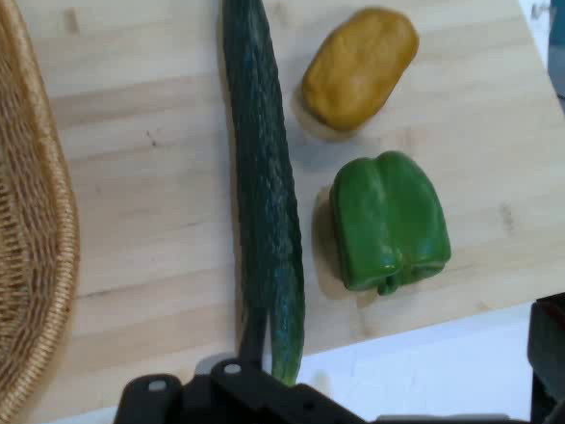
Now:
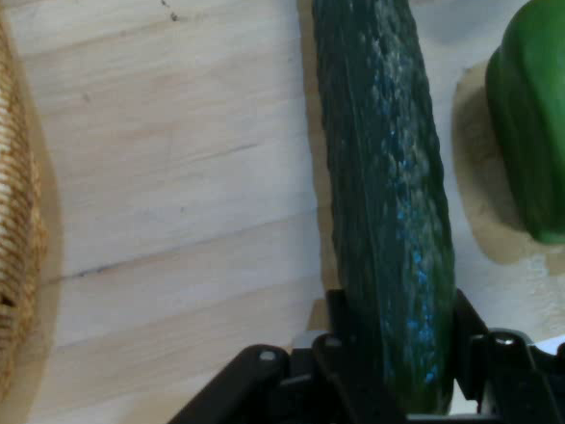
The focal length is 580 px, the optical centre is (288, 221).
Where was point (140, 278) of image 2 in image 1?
[125, 299]
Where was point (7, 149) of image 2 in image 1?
[73, 232]
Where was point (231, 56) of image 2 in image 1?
[187, 169]
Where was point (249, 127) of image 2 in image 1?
[195, 213]
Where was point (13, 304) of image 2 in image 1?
[70, 309]
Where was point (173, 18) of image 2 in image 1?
[153, 144]
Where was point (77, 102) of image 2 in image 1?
[92, 192]
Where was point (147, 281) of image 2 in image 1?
[129, 301]
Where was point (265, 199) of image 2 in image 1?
[202, 256]
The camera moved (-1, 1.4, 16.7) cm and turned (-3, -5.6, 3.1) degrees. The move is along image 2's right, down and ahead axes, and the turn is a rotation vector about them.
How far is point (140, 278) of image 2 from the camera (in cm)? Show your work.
Same point in image 1: (125, 299)
Lens distortion: small
Corrected for the turn = (125, 299) rotated by (3, 5.6, -3.1) degrees = (189, 274)
Parallax in x = 189 - 140 = 49 px
Pixels from centre = 189 - 288 = -99 px
Depth = (focal length * move right - pixels from centre * move ahead) / parallax = (580 * (-1) - (-99) * 16.7) / 49 = (-580 - (-1653.3)) / 49 = 1073.3 / 49 = 21.9 cm
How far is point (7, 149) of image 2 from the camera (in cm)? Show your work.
Same point in image 1: (73, 232)
Lens distortion: small
Corrected for the turn = (73, 232) rotated by (3, 5.6, -3.1) degrees = (135, 211)
Parallax in x = 135 - 7 = 128 px
Pixels from centre = 135 - 288 = -153 px
Depth = (focal length * move right - pixels from centre * move ahead) / parallax = (580 * (-1) - (-153) * 16.7) / 128 = (-580 - (-2555.1)) / 128 = 1975.1 / 128 = 15.4 cm
